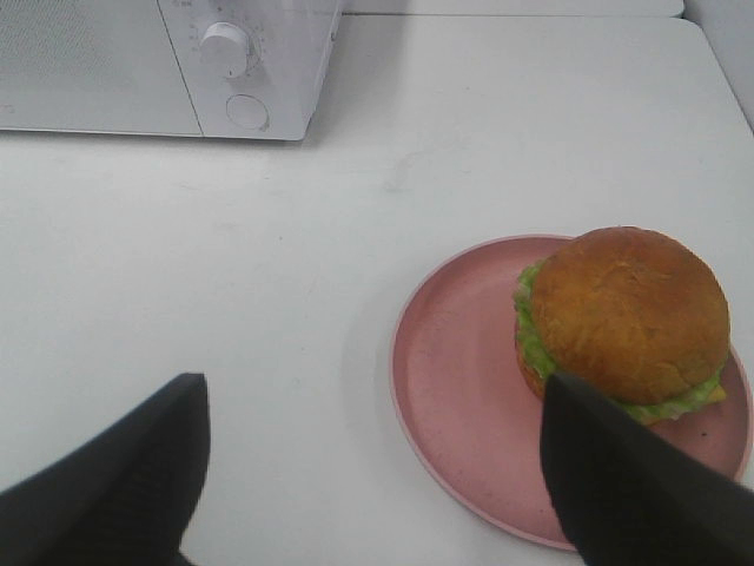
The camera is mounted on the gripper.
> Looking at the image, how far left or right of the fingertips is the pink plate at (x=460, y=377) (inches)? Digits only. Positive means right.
2.3
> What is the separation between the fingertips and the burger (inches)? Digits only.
8.9
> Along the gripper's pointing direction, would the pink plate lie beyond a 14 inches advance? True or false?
false
